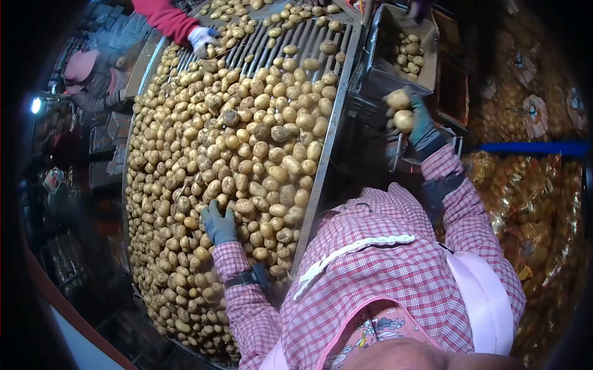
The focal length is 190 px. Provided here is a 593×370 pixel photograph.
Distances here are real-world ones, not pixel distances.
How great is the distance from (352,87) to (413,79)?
1.032ft

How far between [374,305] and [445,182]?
308 mm

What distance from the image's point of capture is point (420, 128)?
353 millimetres

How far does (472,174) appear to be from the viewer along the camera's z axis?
2.713ft

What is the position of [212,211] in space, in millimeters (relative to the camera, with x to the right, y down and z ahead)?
(-277, 46, 509)

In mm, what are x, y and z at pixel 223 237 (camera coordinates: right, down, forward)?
(-226, 113, 474)

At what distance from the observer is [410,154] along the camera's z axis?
0.65 metres

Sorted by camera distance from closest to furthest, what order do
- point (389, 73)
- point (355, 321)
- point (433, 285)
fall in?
point (433, 285) < point (355, 321) < point (389, 73)

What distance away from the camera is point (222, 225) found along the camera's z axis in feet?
1.60

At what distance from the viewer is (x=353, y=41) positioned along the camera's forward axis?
491 mm

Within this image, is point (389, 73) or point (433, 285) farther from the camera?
point (389, 73)

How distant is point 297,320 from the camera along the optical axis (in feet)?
0.63

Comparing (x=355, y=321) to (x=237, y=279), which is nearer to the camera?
(x=355, y=321)

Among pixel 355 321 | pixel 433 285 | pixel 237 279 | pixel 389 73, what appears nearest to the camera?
pixel 433 285

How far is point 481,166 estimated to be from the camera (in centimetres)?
78.0

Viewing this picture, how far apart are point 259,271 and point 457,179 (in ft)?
1.78

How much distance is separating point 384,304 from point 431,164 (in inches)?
12.46

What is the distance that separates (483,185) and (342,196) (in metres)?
1.14

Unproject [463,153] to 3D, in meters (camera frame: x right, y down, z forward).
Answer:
(1.286, -0.354, 1.130)

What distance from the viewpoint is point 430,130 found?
343 millimetres

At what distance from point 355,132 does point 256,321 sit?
4.637ft

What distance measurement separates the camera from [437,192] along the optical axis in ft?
1.12
